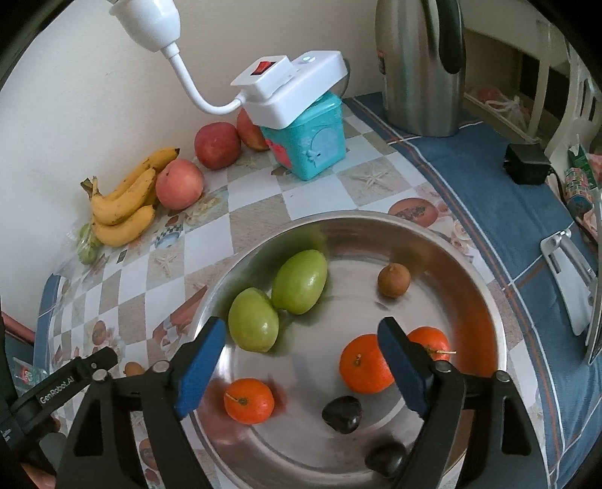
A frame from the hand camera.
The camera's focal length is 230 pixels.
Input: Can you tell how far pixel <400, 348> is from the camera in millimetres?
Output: 80 mm
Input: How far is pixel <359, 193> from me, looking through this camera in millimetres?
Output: 229 mm
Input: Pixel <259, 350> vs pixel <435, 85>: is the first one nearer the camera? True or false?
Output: true
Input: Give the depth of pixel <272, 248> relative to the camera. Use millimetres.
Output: 189 mm
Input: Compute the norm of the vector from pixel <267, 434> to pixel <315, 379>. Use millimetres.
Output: 61 mm
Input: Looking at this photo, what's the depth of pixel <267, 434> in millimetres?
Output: 140 mm
